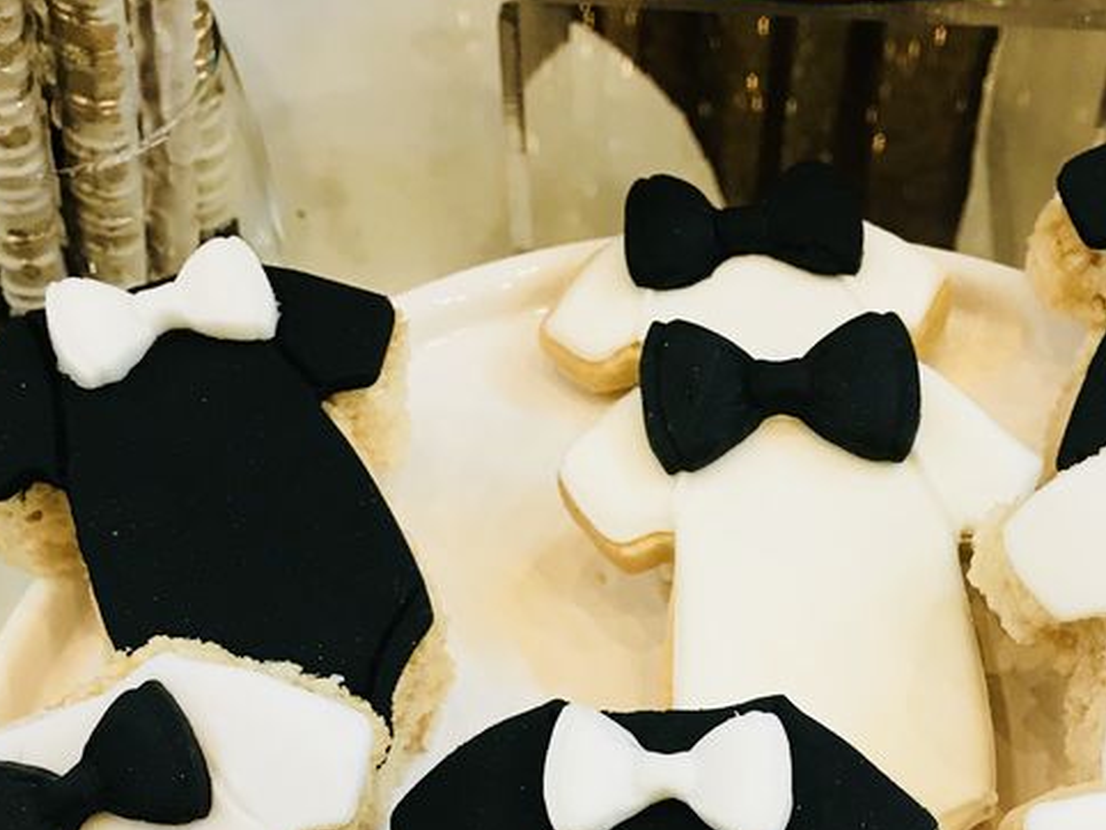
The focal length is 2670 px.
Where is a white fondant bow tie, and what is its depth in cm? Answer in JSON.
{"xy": [648, 776], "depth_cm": 35.0}
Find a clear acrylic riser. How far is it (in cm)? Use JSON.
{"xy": [804, 88], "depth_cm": 51.7}
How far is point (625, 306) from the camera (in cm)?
42.8
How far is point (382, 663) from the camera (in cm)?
38.3
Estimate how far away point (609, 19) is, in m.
0.482
